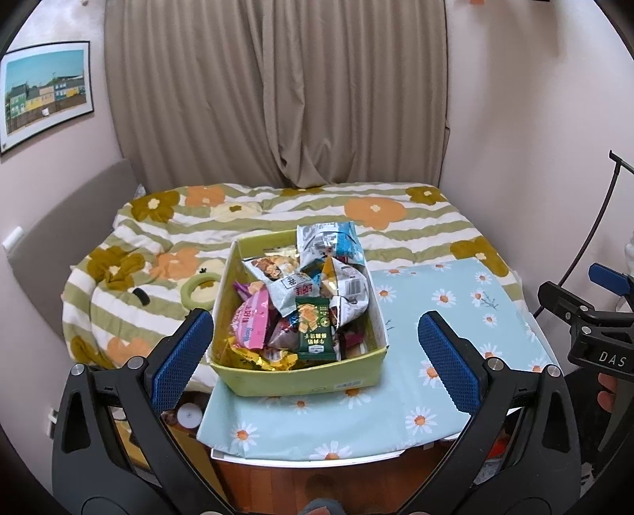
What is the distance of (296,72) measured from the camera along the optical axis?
1020 mm

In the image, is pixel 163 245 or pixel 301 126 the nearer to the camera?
pixel 163 245

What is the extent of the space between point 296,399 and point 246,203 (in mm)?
1068

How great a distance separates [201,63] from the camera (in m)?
1.009

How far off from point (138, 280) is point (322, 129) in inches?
48.24

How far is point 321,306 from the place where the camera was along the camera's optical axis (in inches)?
13.74

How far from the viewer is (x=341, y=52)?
103.7 centimetres

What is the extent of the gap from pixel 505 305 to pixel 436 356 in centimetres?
54.7

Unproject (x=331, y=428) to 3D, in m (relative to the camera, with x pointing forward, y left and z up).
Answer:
(0.295, -0.023, -0.286)

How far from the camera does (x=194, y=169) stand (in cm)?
139.4

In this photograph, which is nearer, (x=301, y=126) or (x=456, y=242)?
(x=456, y=242)

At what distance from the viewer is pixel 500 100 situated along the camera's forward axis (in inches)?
29.75

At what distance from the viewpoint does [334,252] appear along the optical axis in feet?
1.383

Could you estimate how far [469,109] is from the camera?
101.4cm

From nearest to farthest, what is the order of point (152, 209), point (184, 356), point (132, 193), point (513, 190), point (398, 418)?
point (184, 356)
point (398, 418)
point (513, 190)
point (152, 209)
point (132, 193)

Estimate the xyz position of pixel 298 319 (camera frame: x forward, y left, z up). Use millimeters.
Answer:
(333, 25, -109)

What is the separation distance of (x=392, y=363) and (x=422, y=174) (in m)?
1.467
